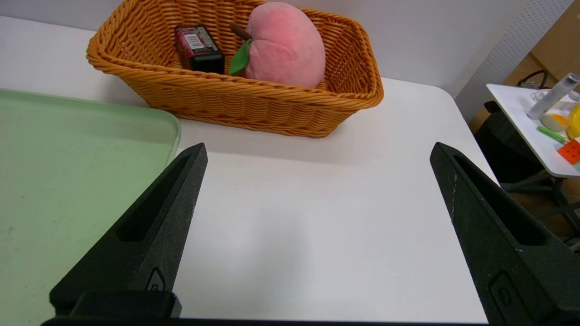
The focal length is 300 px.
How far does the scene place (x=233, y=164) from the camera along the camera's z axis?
0.333m

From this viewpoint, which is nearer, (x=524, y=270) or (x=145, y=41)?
(x=524, y=270)

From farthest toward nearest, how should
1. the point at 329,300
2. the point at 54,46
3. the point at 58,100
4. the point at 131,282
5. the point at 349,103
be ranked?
the point at 54,46
the point at 58,100
the point at 349,103
the point at 329,300
the point at 131,282

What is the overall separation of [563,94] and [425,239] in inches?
36.58

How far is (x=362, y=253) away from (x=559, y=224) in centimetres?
168.1

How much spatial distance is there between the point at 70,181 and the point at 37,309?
116 mm

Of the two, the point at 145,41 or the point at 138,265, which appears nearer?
the point at 138,265

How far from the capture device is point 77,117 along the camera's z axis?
1.085 feet

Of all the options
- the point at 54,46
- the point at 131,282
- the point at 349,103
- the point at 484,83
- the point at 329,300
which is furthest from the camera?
the point at 484,83

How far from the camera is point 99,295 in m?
0.062

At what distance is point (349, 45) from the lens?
408 millimetres

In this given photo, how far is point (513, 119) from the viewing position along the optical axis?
3.128 feet

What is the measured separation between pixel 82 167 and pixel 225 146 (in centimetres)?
14.5

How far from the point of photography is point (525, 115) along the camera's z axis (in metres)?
0.987

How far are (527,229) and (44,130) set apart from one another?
40.6 centimetres

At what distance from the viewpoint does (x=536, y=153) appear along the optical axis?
85.2cm

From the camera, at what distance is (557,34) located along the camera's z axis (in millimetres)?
2275

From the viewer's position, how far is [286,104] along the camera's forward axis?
312 millimetres

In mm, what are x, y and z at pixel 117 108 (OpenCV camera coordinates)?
(-203, -68, 341)

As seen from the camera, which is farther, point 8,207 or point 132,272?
point 8,207

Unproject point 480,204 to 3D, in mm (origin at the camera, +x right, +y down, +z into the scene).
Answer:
(59, 12, 92)

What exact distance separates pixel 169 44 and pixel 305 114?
232mm

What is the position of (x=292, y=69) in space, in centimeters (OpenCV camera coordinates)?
(0.0, -11.0, 33.5)
